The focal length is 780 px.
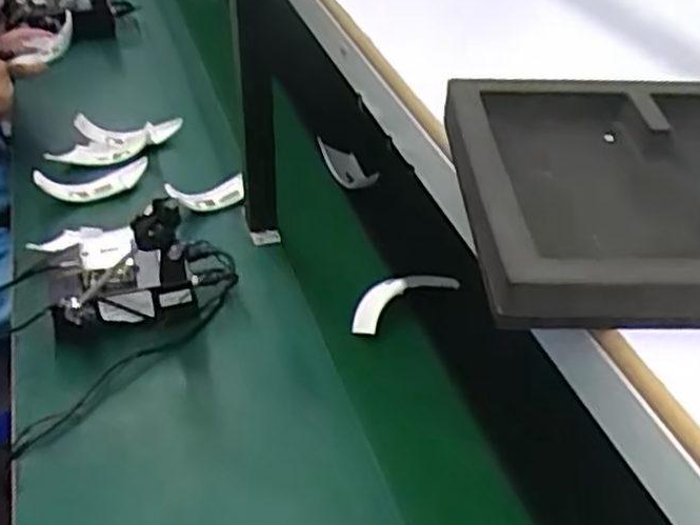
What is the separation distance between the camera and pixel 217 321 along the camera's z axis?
107.2 cm

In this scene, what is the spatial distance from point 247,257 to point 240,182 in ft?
0.460

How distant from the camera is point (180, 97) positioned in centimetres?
164.9

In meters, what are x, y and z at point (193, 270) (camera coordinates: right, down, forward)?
(-0.214, 0.012, 1.061)

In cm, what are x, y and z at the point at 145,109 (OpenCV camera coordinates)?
(-44.0, -32.9, 167.7)

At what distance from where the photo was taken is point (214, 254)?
1.085 m

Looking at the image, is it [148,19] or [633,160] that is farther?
[148,19]

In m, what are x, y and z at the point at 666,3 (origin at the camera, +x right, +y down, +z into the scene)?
(0.339, -0.277, 0.845)

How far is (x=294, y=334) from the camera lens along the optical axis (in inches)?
42.10

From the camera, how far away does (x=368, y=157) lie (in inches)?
51.17

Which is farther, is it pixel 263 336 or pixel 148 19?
pixel 148 19

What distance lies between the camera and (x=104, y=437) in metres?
0.907

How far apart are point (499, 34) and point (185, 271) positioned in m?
0.526

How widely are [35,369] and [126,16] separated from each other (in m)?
1.116

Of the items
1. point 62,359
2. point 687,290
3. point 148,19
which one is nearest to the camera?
point 687,290

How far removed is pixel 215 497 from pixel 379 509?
0.185 metres

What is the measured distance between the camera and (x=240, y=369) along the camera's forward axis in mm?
1026

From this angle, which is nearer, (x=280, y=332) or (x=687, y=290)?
(x=687, y=290)

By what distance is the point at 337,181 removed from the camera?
1308 mm

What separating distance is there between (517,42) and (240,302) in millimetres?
522

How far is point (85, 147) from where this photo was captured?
53.24 inches

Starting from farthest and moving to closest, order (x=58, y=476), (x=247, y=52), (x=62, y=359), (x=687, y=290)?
(x=247, y=52)
(x=62, y=359)
(x=58, y=476)
(x=687, y=290)

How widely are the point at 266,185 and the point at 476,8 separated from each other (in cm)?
40.4
